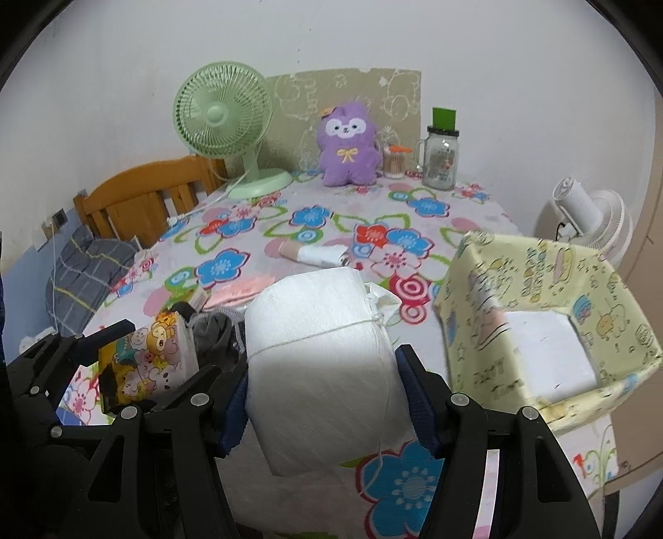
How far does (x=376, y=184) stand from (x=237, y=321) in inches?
17.88

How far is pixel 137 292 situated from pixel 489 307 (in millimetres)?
446

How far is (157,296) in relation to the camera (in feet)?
1.02

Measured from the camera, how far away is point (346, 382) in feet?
0.30

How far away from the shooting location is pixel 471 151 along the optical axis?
54.6 centimetres

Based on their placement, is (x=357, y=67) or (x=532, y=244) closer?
(x=532, y=244)

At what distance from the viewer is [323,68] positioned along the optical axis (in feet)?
1.54

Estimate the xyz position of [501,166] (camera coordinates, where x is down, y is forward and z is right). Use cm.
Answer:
(-33.5, 55.0, 48.9)

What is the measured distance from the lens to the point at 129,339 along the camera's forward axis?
12.4 cm

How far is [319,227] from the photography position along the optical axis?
408mm

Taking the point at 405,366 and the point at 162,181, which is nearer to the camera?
the point at 405,366

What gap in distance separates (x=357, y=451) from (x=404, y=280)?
236 mm

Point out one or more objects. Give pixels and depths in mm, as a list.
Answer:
- tissue pack [144, 361]: 116 mm
- pale yellow fabric box [542, 314]: 214 mm

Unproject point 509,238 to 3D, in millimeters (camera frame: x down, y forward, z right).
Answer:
(-40, 179, 156)

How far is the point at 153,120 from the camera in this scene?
0.56 m

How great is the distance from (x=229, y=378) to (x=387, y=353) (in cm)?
6.5

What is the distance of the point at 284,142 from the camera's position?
0.62 metres

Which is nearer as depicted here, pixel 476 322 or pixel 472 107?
pixel 476 322
